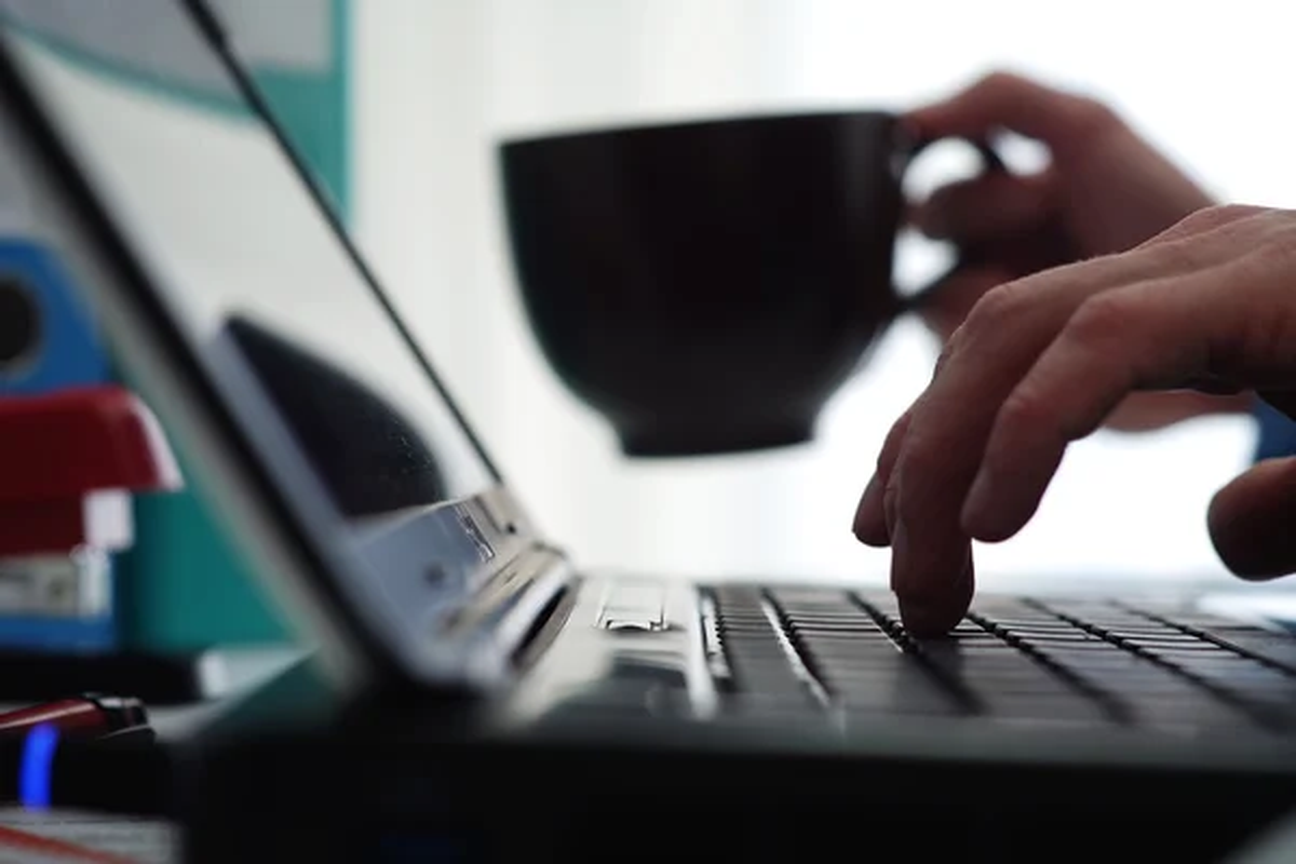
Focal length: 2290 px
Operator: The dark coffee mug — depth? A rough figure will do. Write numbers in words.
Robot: fifty-eight centimetres
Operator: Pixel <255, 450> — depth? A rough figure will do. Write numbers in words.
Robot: thirty-four centimetres
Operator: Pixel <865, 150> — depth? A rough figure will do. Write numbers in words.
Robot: fifty-nine centimetres
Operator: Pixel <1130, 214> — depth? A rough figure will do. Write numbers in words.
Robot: seventy-two centimetres
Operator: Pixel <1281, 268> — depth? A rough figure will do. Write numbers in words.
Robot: forty-six centimetres
